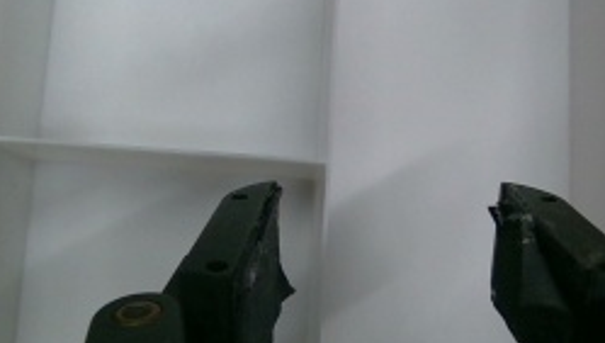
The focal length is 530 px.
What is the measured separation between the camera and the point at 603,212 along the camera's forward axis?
145 millimetres

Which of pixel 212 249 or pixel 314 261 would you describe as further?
pixel 314 261

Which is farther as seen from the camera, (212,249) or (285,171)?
(285,171)

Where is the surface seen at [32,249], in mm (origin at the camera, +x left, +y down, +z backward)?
(71, 21, -144)

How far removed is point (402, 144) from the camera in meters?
0.149

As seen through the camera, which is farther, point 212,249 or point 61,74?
point 61,74

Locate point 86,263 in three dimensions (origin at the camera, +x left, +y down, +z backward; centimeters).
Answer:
(5.7, 2.5, -14.5)

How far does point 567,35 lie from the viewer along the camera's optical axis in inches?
6.17

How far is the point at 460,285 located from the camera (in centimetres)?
14.5

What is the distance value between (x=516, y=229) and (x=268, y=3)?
98mm

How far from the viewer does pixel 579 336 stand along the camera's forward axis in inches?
2.79

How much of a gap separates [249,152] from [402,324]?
64 millimetres

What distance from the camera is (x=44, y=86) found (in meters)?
0.149

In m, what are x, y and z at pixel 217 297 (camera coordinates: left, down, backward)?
(0.012, 0.018, -0.073)

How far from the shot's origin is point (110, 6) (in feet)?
0.498

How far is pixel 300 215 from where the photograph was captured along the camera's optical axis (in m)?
0.149

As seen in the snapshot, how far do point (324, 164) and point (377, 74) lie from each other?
35 mm

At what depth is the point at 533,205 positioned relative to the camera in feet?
0.292

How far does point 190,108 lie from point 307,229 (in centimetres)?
4.7

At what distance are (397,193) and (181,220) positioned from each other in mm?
60

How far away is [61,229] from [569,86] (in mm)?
151
